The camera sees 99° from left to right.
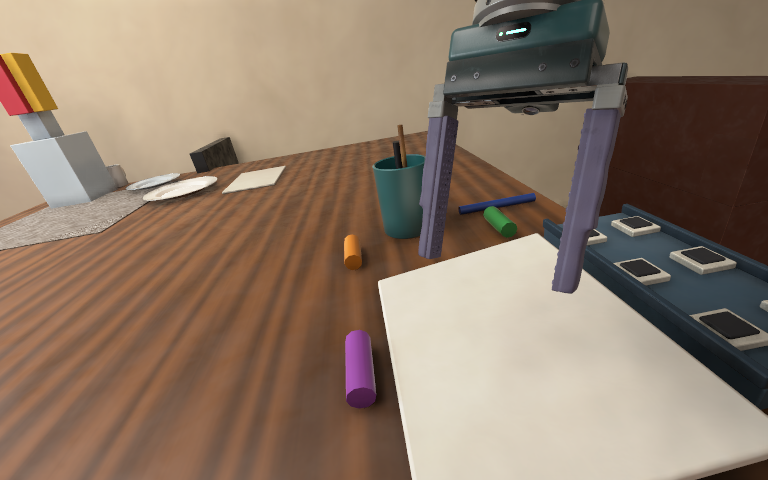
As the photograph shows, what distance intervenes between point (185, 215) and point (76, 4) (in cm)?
124.6

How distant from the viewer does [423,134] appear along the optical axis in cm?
135.5

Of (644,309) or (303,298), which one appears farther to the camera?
(303,298)

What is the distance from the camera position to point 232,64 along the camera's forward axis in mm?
1488

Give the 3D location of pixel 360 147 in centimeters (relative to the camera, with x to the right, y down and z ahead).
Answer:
(-9.3, -36.5, 130.9)

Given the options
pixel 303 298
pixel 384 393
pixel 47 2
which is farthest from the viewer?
pixel 47 2

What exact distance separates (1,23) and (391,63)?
1595 mm

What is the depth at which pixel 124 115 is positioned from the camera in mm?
1529

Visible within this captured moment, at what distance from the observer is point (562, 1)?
167mm

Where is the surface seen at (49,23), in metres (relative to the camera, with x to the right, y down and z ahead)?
(-1.367, -0.885, 1.355)

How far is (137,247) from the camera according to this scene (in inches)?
27.74

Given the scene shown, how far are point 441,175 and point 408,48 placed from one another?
5.111 ft

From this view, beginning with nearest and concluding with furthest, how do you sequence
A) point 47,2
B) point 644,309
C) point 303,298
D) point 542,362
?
point 542,362, point 644,309, point 303,298, point 47,2

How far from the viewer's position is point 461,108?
1682 millimetres

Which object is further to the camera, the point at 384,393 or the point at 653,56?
the point at 653,56

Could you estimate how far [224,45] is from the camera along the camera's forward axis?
4.771 ft

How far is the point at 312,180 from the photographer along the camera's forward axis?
97.6cm

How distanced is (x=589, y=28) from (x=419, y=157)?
0.397 meters

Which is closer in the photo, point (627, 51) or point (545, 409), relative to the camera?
point (545, 409)

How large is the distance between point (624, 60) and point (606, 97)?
204.0cm

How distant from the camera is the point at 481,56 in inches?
7.69

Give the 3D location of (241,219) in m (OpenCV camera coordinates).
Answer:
(-0.328, -0.047, 0.764)

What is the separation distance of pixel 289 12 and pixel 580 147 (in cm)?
164.2
